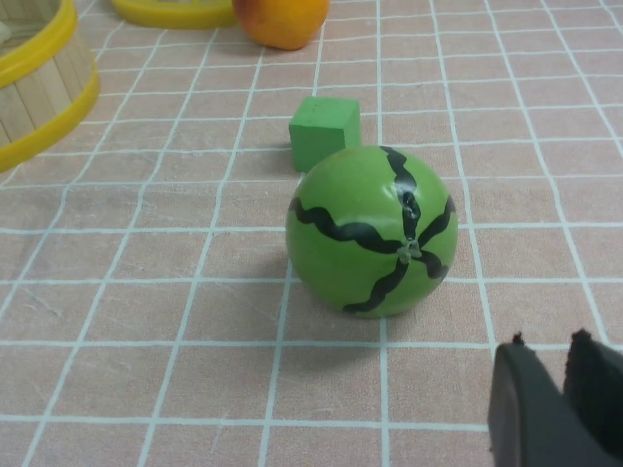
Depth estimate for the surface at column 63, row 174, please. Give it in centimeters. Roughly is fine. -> ~38 centimeters
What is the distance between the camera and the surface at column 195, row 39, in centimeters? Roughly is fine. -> ~52 centimeters
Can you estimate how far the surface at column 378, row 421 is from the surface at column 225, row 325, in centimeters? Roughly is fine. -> ~9 centimeters
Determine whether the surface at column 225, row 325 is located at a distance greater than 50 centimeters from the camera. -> No
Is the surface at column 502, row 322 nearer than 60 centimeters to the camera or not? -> Yes
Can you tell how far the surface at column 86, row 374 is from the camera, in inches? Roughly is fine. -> ~10 inches
